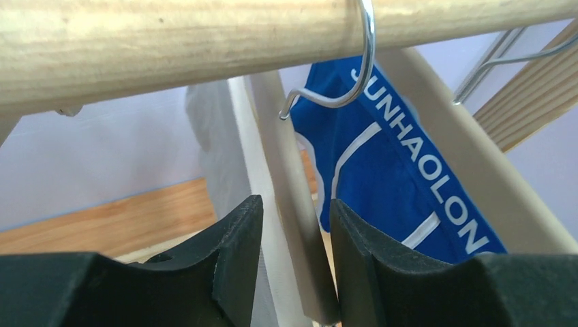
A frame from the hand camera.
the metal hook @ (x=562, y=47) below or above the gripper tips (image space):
Above.
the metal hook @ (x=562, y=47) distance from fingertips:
22 cm.
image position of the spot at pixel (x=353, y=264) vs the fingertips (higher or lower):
Lower.
